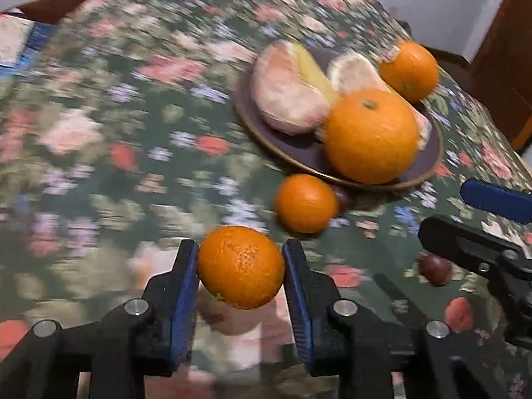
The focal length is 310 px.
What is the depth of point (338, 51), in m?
0.38
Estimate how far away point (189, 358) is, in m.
0.12
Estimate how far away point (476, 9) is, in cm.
152.1
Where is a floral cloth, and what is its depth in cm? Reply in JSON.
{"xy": [45, 201], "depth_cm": 15.6}
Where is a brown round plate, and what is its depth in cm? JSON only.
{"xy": [293, 153], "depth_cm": 22.1}
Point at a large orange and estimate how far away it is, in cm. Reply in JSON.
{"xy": [240, 265], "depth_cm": 10.3}
